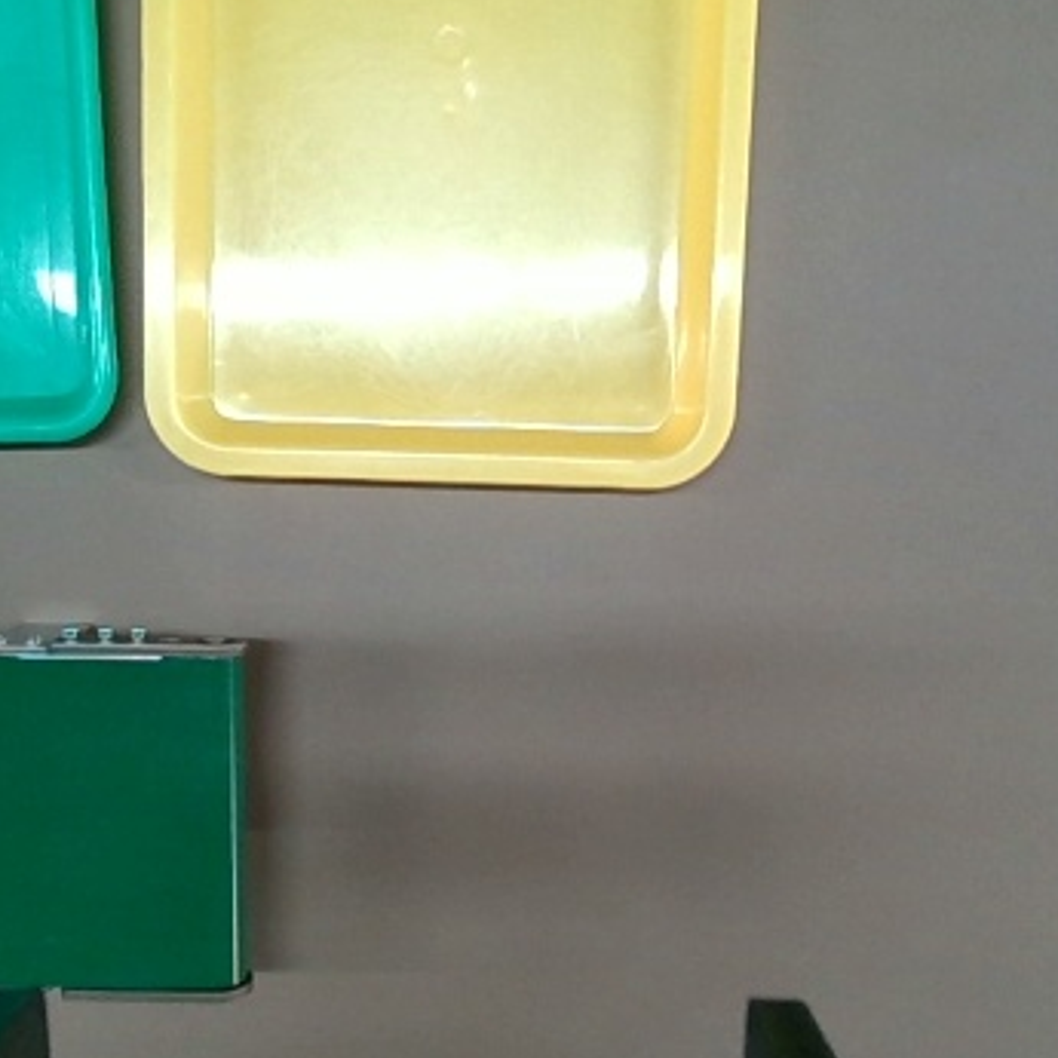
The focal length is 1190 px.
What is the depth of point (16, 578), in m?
0.567
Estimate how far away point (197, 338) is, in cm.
54.3
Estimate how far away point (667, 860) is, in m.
0.587
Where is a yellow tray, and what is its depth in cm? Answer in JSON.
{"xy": [449, 81], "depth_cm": 53.7}
